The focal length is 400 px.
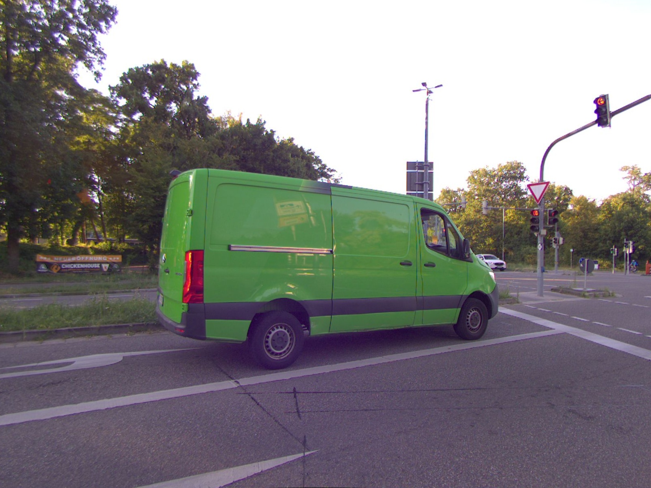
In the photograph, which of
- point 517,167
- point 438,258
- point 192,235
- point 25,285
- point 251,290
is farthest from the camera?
point 517,167

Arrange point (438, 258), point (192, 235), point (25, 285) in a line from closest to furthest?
point (192, 235) → point (438, 258) → point (25, 285)

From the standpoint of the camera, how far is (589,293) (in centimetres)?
1469

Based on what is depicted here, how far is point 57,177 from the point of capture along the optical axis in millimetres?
21779

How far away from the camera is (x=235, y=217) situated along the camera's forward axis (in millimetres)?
4678

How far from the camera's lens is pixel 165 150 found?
2817cm

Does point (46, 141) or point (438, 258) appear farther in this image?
point (46, 141)

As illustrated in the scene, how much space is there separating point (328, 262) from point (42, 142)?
18778 millimetres

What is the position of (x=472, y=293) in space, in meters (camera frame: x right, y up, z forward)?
(2.66, -0.87, 7.29)

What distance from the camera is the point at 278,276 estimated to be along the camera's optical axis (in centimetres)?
491

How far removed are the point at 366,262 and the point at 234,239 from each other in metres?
1.93

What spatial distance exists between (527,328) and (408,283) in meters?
3.13

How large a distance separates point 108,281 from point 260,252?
47.4 feet

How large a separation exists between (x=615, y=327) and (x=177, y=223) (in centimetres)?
829

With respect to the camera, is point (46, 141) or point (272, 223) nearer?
point (272, 223)

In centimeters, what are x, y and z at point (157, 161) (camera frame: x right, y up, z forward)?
(-1049, 496, 2490)

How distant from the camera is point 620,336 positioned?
7.05 m

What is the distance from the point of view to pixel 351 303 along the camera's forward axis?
5383 millimetres

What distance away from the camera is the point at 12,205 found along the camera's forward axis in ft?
63.3

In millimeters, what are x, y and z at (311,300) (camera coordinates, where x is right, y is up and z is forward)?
(-176, -704, 5147)

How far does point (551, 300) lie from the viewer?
12300 mm

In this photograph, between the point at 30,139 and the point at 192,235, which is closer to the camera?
the point at 192,235

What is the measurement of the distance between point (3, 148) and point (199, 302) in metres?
18.0
